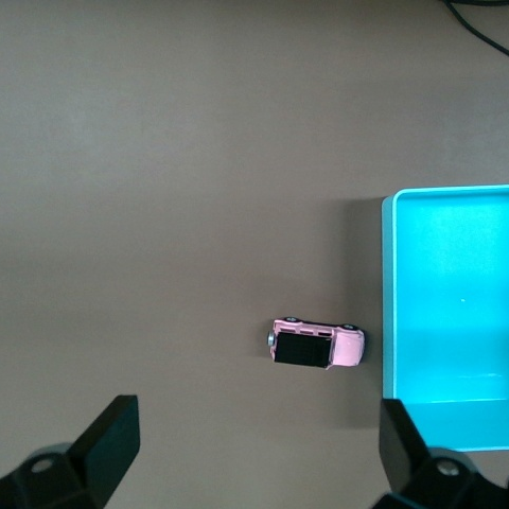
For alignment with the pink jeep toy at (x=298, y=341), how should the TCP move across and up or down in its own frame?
right: 25mm / down: 93mm
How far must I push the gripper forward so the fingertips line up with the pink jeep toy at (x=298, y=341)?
357mm
